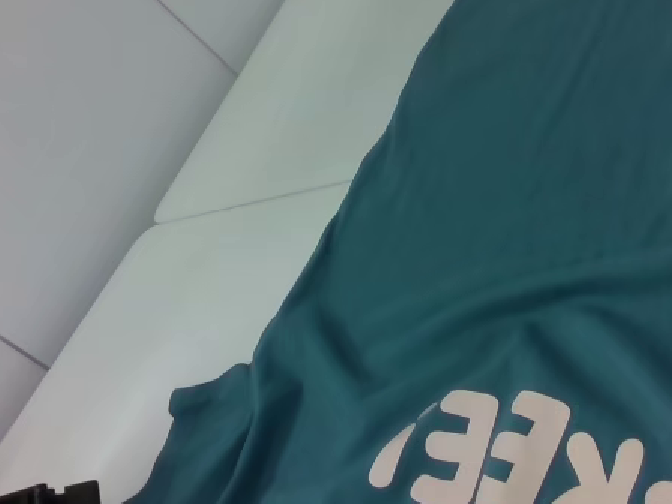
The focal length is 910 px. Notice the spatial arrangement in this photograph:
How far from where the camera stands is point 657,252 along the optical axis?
0.398m

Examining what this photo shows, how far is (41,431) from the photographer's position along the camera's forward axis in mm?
784

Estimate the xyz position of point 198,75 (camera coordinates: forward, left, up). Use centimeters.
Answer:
(99.7, 15.2, 19.5)

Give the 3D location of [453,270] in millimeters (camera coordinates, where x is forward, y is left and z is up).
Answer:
(496, -64, -10)

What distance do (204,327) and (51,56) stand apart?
384 mm

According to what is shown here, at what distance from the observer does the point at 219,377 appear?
1.980 ft

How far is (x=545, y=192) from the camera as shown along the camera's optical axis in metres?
0.481

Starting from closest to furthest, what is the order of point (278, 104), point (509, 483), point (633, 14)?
point (509, 483)
point (633, 14)
point (278, 104)

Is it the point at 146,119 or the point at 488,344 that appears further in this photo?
the point at 146,119

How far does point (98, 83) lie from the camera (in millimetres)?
929

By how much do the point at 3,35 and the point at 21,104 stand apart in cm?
6.8

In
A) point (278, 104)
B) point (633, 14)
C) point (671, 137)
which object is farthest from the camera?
point (278, 104)

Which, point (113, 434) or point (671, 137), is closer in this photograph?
point (671, 137)

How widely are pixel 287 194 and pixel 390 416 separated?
300 millimetres

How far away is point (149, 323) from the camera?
760 mm

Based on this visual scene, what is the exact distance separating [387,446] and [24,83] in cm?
60.7

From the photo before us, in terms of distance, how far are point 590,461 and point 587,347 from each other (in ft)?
0.176

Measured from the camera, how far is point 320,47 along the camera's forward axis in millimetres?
879

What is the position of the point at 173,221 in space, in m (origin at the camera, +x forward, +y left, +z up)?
(0.873, 0.157, 0.030)

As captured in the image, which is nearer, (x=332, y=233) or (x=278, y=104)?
(x=332, y=233)

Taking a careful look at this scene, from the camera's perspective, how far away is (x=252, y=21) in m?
1.039

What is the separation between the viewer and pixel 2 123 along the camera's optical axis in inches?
34.32

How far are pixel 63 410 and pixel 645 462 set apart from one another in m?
0.559
